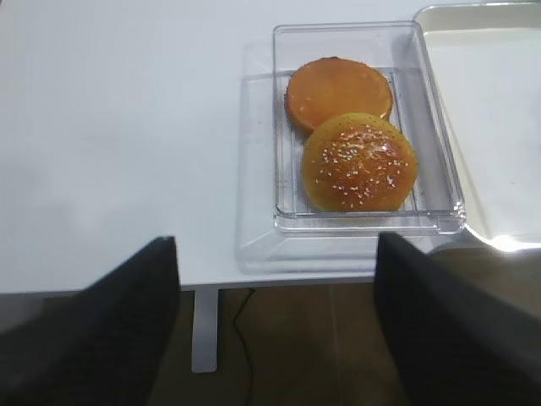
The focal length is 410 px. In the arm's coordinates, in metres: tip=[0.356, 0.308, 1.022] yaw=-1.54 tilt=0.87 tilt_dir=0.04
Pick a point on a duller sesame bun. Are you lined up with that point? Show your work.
Duller sesame bun: pixel (359, 163)
Going straight down, the gripper lands at: (270, 394)
Error right in the image ~ 0.064 m
Error up in the image ~ 0.120 m
Image right, in the arm's axes = (cos(yaw), sin(yaw)) = (cos(-1.54), sin(-1.54)) = (0.031, -1.000)
Image up, in the arm's axes = (-sin(yaw), cos(yaw)) = (1.000, 0.031)
Move = error right * image right + error up * image up = 0.064 * (0.031, -1.000) + 0.120 * (1.000, 0.031) = (0.122, -0.060) m
New position = tip + move = (0.356, 0.308) + (0.122, -0.060) = (0.478, 0.248) m
Length of the move = sqrt(0.122**2 + (-0.060)**2) = 0.136 m
Lined up (within 0.02 m)? 0.136 >= 0.02, so no
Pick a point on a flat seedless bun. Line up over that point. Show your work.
Flat seedless bun: pixel (338, 92)
Going straight down, the gripper lands at: (270, 394)
Error right in the image ~ 0.061 m
Error up in the image ~ 0.217 m
Image right, in the arm's axes = (cos(yaw), sin(yaw)) = (cos(-1.54), sin(-1.54)) = (0.031, -1.000)
Image up, in the arm's axes = (-sin(yaw), cos(yaw)) = (1.000, 0.031)
Move = error right * image right + error up * image up = 0.061 * (0.031, -1.000) + 0.217 * (1.000, 0.031) = (0.219, -0.054) m
New position = tip + move = (0.356, 0.308) + (0.219, -0.054) = (0.575, 0.254) m
Length of the move = sqrt(0.219**2 + (-0.054)**2) = 0.226 m
Lined up before the move (within 0.02 m)? 0.226 >= 0.02, so no
